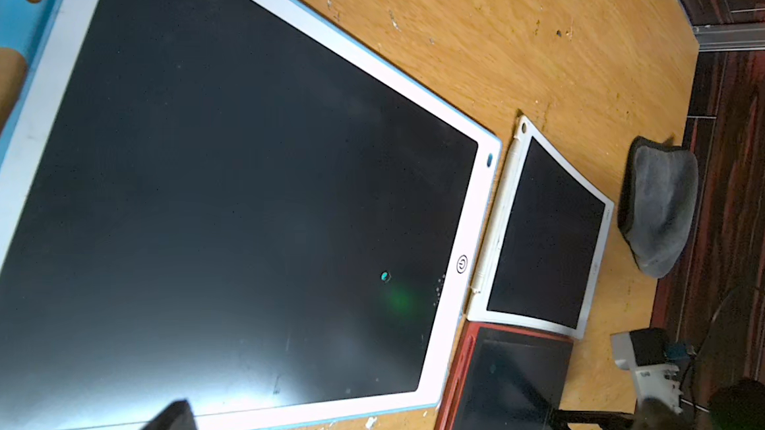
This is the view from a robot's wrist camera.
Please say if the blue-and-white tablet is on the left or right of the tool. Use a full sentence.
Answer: Measured against the claw, the blue-and-white tablet lies left.
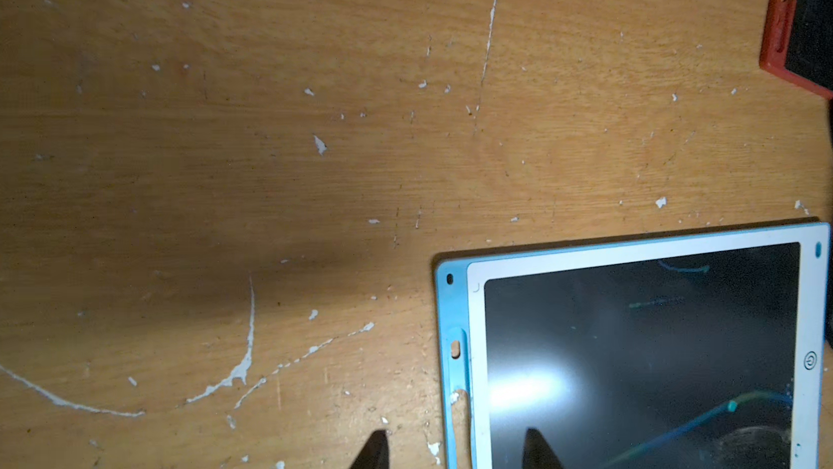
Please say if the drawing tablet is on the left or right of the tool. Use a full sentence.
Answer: Measured against the claw, the drawing tablet lies right.
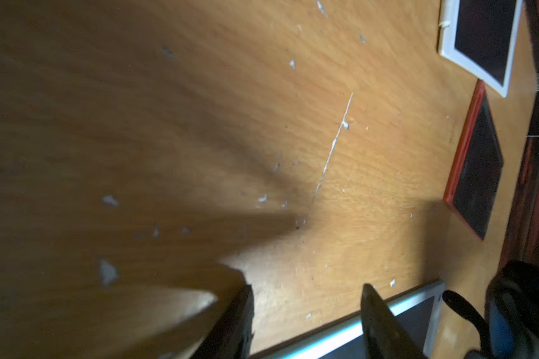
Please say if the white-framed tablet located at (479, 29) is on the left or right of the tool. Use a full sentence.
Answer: Measured against the claw, the white-framed tablet located at (479, 29) lies right.
